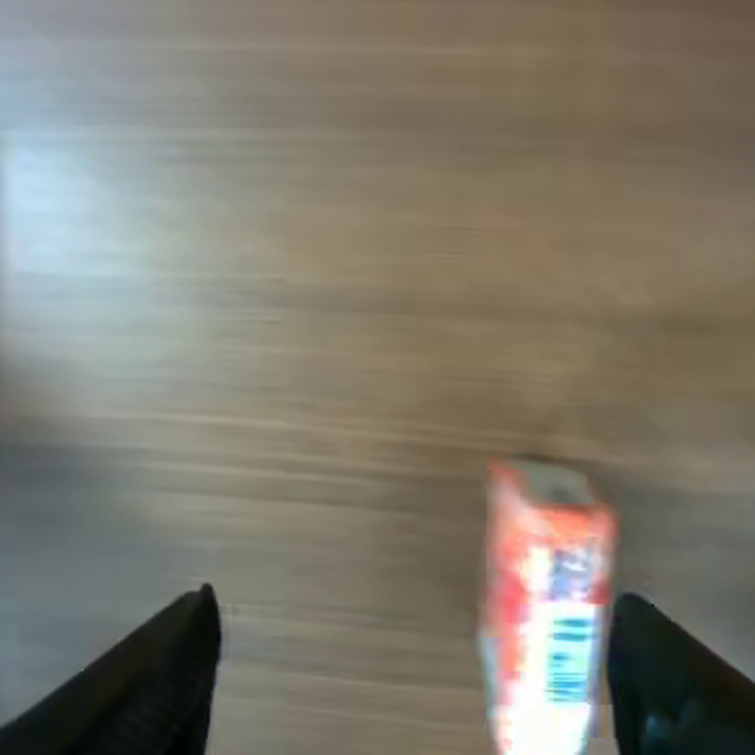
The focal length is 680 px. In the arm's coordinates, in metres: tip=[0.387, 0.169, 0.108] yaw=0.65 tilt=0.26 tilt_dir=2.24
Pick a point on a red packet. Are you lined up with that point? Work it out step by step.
Red packet: at (548, 489)
Going straight down, the gripper lands at: (416, 420)
Offset right in the image ≈ 0.038 m
Offset up in the image ≈ -0.013 m
Image right, in the arm's axes = (cos(yaw), sin(yaw)) = (cos(0.65), sin(0.65)) = (0.796, 0.605)
Image up, in the arm's axes = (-sin(yaw), cos(yaw)) = (-0.605, 0.796)
Move = offset right × image right + offset up × image up = 0.038 × (0.796, 0.605) + (-0.013) × (-0.605, 0.796) = (0.038, 0.013) m
Goal = tip + move = (0.387, 0.169) + (0.038, 0.013) = (0.425, 0.182) m
Length of the move = √(0.038² + 0.013²) = 0.040 m
Lined up (within 0.02 m)? 0.040 ≥ 0.02, so no
